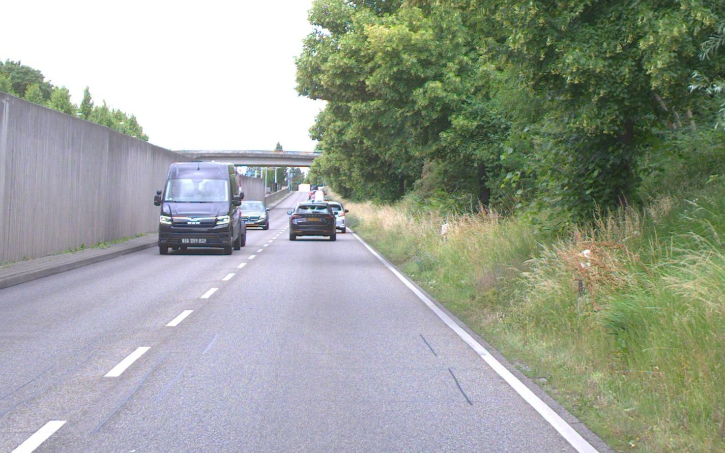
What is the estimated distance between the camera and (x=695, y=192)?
21705mm

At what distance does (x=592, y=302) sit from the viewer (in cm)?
1755

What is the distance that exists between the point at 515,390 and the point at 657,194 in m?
10.7

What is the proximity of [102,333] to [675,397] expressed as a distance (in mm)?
8418

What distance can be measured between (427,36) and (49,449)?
99.3 ft

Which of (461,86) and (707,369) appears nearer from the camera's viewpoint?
(707,369)

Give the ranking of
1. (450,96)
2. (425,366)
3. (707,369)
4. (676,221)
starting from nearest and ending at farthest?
1. (707,369)
2. (425,366)
3. (676,221)
4. (450,96)

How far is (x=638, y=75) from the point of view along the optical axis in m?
21.4

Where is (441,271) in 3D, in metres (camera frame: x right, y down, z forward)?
(1.57, 0.89, 34.68)

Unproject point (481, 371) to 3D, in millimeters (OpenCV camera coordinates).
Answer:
(1073, 1299, 15762)

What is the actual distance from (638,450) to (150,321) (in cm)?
1175

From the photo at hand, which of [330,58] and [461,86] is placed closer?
[461,86]

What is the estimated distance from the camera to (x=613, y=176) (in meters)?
22.7

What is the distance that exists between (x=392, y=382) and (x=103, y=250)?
28726 millimetres

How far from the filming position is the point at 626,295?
52.5ft

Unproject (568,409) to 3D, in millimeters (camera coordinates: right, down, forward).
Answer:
(1508, 1330, 12793)

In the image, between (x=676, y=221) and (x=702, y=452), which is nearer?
(x=702, y=452)

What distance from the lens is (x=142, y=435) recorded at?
11150mm

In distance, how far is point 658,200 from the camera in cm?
2368

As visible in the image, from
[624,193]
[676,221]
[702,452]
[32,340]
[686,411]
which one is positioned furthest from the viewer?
[624,193]

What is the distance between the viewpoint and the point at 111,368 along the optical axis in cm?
1561

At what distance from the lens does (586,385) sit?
14.2 meters

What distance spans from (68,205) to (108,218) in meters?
6.53
